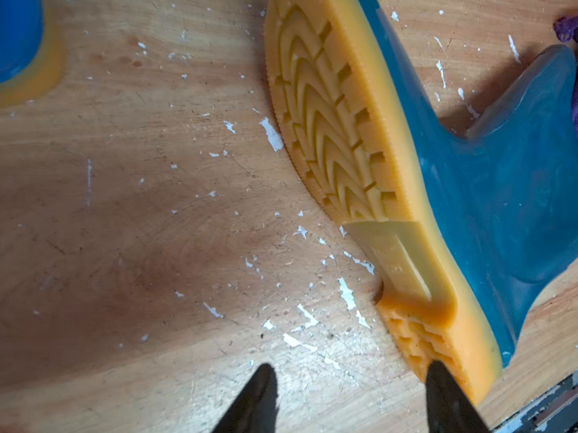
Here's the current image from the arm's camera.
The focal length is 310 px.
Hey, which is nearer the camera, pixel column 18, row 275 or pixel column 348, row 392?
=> pixel column 18, row 275
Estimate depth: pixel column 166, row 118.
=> 179 millimeters
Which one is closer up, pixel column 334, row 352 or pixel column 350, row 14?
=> pixel column 350, row 14
